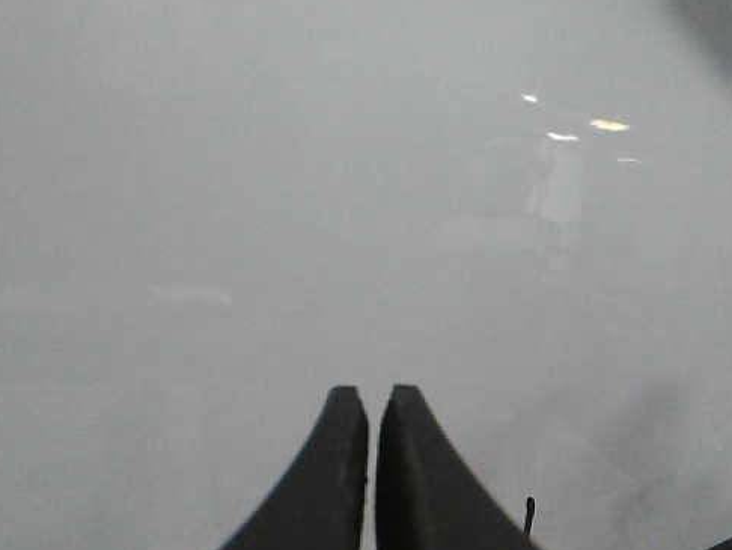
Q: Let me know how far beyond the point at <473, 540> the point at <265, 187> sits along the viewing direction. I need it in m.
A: Roughly 0.159 metres.
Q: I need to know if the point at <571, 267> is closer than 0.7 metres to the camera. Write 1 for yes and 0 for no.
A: 1
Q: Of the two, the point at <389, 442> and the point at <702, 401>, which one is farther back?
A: The point at <702, 401>.
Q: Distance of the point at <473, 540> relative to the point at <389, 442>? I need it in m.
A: Roughly 0.024 metres.
